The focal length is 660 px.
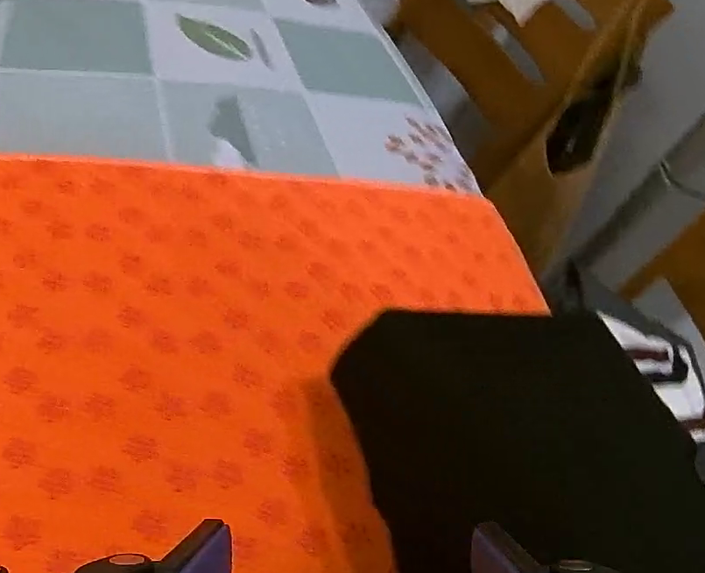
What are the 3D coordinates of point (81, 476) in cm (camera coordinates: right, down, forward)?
(-9.4, 6.4, 20.7)

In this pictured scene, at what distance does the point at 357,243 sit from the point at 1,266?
0.579 feet

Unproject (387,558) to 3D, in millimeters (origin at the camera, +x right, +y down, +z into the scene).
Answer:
(13, 103, 235)

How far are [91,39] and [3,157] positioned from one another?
0.425 feet

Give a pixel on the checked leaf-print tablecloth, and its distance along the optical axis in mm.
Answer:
(84, 47), 365 mm

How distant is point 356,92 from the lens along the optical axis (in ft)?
1.463

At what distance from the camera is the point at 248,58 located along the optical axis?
1.387 feet

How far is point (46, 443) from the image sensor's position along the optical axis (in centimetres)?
20.9

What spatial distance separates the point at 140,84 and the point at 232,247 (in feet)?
0.440

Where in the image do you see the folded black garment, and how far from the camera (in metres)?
(522, 442), 0.214 metres

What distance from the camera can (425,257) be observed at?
14.08 inches

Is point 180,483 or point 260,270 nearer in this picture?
point 180,483

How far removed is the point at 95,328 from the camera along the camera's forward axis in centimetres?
24.7

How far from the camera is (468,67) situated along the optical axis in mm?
1003

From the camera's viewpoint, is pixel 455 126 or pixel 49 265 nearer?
pixel 49 265

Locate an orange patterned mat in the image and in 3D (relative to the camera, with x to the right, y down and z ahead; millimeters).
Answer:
[14, 336], at (-130, 16, 229)

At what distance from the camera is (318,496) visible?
240 mm

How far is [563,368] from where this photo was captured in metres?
0.251

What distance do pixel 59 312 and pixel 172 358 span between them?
0.050 metres

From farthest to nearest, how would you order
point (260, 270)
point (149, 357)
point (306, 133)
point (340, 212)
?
point (306, 133) > point (340, 212) > point (260, 270) > point (149, 357)
